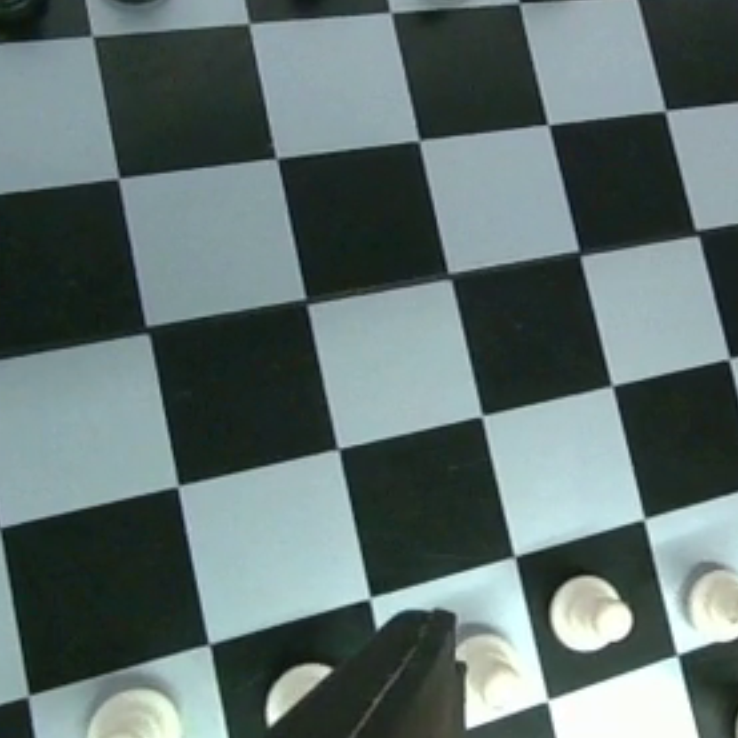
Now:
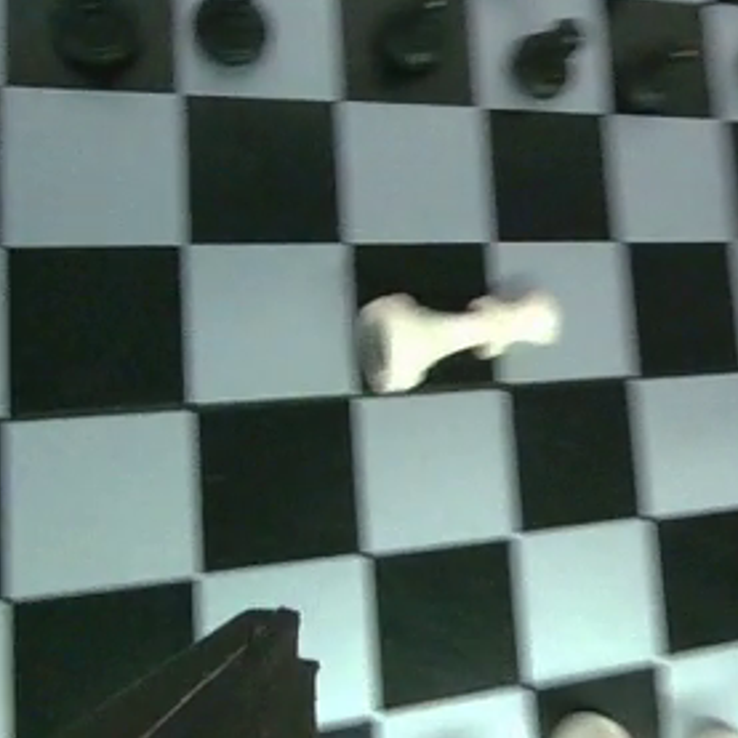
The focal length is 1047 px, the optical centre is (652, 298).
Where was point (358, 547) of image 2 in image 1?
[334, 443]
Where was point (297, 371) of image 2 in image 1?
[246, 284]
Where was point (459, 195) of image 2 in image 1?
[383, 100]
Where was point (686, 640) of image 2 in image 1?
[669, 497]
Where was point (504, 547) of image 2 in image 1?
[475, 428]
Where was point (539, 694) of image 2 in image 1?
[523, 560]
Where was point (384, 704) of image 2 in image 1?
[377, 587]
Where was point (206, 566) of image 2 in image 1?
[183, 476]
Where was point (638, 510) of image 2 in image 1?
[604, 379]
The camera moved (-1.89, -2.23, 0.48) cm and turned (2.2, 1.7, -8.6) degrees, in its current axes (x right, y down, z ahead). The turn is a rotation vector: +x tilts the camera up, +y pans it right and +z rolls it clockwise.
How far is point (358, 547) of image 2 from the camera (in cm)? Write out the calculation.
Same point in image 1: (334, 443)
Lens distortion: small
Without the rotation = (334, 443) rotated by (-2.2, -1.7, 8.6) degrees = (277, 433)
Disparity in y = 433 - 547 = -114 px
Pixels from centre = 433 - 298 = 135 px
Depth = (focal length × move down - pixels from centre × move ahead) / disparity = (1047 × (-2.23) - 135 × 0.48) / (-114) = (-2334.81 - 64.8) / (-114) = -2399.61 / (-114) = 21.0 cm
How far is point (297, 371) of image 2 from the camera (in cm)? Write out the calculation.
Same point in image 1: (246, 284)
Lens distortion: small
Without the rotation = (246, 284) rotated by (-2.2, -1.7, 8.6) degrees = (214, 261)
Disparity in y = 261 - 371 = -110 px
Pixels from centre = 261 - 298 = -37 px
Depth = (focal length × move down - pixels from centre × move ahead) / disparity = (1047 × (-2.23) - (-37) × 0.48) / (-110) = (-2334.81 - (-17.76)) / (-110) = -2317.05 / (-110) = 21.1 cm
